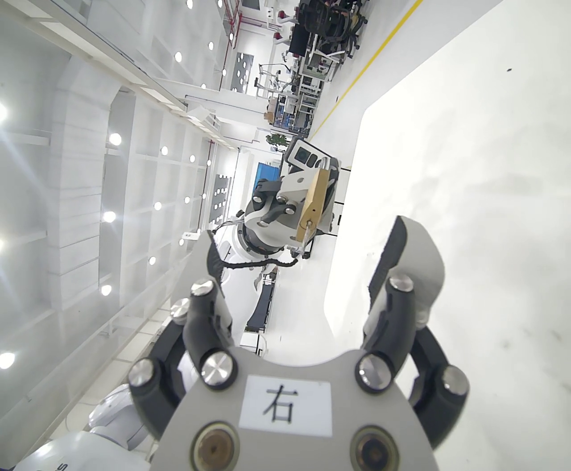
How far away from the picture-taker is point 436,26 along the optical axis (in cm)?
147.0

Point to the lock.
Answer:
(312, 209)

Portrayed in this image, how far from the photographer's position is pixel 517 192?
0.579ft

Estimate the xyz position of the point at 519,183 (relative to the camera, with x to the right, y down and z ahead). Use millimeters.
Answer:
(195, -35, 176)

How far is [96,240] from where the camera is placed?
4.232 meters

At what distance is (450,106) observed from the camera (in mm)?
269

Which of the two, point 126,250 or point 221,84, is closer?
point 126,250

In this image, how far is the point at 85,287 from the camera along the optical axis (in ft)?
13.572

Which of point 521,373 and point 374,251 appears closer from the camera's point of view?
point 521,373

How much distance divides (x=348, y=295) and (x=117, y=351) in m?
7.468

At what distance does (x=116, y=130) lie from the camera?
4.145 metres

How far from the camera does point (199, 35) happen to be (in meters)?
5.472

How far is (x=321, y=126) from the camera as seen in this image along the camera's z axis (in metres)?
5.068

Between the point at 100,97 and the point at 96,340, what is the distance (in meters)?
5.310

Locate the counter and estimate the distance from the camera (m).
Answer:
(468, 178), 0.230 m

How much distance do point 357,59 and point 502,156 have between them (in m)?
4.164

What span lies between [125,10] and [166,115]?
7.379 feet

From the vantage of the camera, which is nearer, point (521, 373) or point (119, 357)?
point (521, 373)

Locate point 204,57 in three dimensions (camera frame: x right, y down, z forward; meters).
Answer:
(-2.680, -4.887, 5.909)
